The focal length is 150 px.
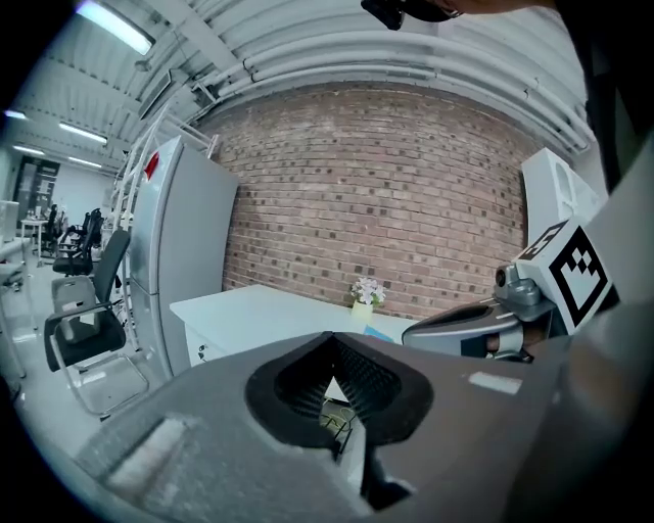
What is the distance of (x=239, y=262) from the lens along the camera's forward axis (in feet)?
3.392

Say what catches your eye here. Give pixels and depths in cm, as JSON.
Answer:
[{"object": "brick wall", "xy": [388, 184], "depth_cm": 82.0}]

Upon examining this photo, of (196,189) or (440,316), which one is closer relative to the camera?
(440,316)

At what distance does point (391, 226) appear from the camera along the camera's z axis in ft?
2.692

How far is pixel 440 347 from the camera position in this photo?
10.4 cm

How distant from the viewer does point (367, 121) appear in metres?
0.837

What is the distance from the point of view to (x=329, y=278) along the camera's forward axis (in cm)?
89.2

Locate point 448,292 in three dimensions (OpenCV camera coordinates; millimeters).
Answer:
(688, 196, 750)

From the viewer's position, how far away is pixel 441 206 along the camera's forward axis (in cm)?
75.4

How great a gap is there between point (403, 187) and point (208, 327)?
3.649ft

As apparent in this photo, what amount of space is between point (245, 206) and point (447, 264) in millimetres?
1376

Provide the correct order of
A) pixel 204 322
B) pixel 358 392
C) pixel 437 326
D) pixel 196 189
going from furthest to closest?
pixel 196 189
pixel 204 322
pixel 437 326
pixel 358 392

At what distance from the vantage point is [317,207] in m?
0.909

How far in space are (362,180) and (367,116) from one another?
530mm

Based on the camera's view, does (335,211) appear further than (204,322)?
Yes

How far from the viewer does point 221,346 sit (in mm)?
338

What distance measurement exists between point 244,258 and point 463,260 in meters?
1.412

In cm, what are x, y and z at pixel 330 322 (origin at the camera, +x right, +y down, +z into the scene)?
(0.8, 27.4, 63.6)
